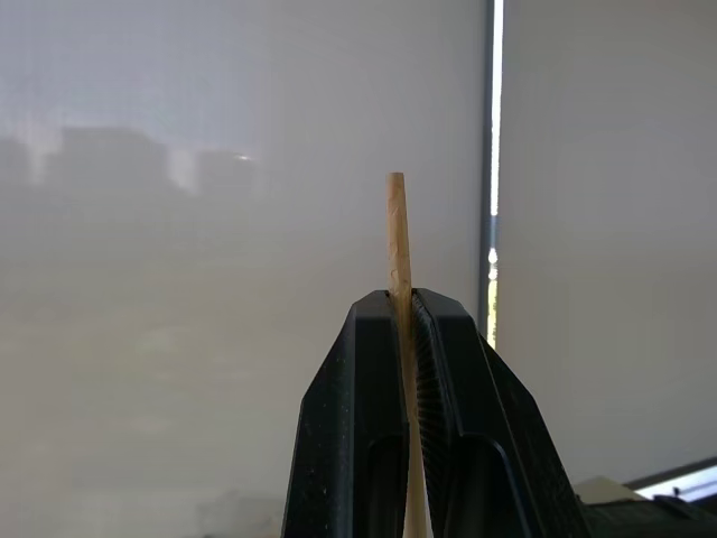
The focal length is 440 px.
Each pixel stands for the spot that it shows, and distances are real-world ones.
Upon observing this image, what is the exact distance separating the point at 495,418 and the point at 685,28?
3.428 ft

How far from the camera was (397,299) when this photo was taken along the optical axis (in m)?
0.094

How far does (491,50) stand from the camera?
661 millimetres

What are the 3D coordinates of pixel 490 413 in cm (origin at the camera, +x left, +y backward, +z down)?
(-1.9, -6.2, 2.0)

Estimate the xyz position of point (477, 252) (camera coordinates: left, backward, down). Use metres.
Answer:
(-0.186, -0.694, -0.028)

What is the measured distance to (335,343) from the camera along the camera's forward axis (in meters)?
0.075

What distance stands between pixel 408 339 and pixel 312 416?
0.032 metres

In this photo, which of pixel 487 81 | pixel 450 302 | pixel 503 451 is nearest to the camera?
pixel 503 451

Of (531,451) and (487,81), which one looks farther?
(487,81)

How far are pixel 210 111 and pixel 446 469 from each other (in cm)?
54.7

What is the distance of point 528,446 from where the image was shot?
0.060m

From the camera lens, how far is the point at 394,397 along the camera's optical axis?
6.3 cm

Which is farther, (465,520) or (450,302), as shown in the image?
(450,302)

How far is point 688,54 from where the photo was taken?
31.97 inches

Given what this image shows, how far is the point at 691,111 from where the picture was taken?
0.834 meters

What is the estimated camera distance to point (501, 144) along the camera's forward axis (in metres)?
0.687

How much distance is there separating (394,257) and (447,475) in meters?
0.051

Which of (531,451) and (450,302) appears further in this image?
(450,302)

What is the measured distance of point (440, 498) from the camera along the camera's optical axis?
66 mm

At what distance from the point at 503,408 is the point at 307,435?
0.093 feet

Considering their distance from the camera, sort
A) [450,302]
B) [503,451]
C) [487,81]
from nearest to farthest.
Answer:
[503,451]
[450,302]
[487,81]

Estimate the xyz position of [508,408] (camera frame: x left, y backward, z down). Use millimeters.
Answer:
(-22, -64, 20)

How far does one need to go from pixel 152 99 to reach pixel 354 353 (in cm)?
53.4
